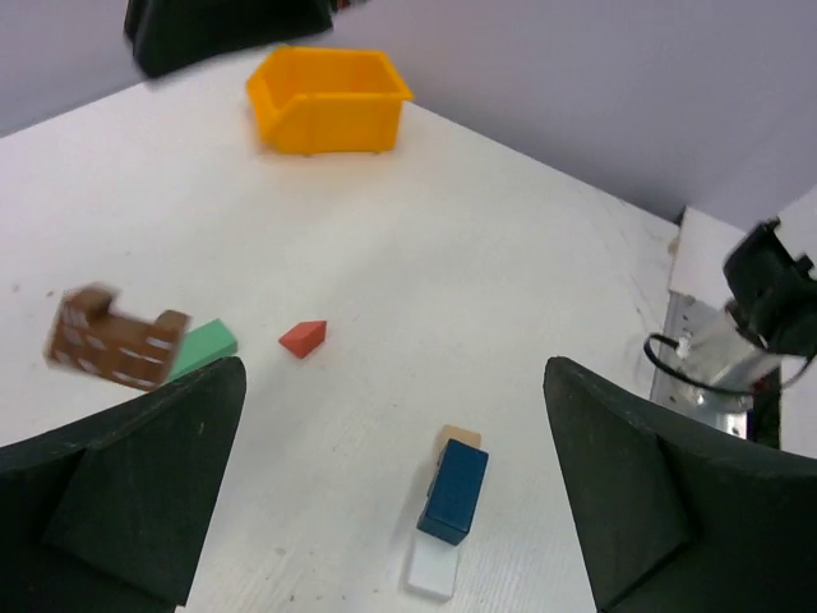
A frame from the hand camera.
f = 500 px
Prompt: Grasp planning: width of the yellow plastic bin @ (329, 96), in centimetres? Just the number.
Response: 19.0

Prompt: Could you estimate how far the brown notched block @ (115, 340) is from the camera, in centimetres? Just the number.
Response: 22.5

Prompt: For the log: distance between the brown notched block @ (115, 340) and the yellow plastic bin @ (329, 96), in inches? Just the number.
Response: 16.5

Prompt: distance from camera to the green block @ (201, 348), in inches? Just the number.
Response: 15.4

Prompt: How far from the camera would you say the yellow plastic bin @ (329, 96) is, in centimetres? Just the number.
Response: 55.5

